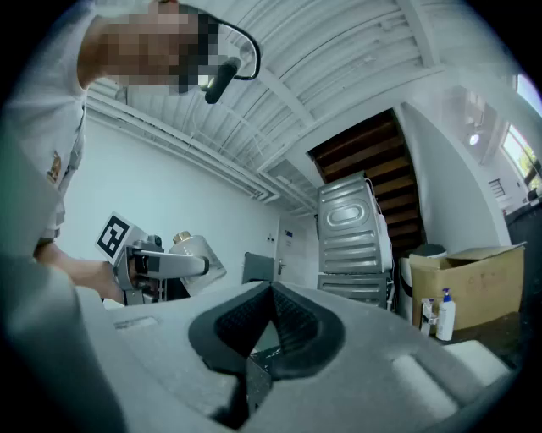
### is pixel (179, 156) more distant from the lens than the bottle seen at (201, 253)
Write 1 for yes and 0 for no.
1

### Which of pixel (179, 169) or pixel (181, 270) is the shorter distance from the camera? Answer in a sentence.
Of the two, pixel (179, 169) and pixel (181, 270), the one nearest the camera is pixel (181, 270).

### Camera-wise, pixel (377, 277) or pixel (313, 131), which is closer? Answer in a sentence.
Between pixel (377, 277) and pixel (313, 131), the one closer to the camera is pixel (377, 277).

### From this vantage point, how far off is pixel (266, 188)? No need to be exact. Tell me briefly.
The photo places pixel (266, 188) at a depth of 2.3 m.

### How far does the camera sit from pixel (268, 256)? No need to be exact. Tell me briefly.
Along the camera's viewing axis, pixel (268, 256) is 2.5 m out.

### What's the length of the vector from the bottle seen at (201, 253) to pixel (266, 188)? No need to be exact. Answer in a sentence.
A string stretched from the bottle seen at (201, 253) to pixel (266, 188) would measure 2.2 m.

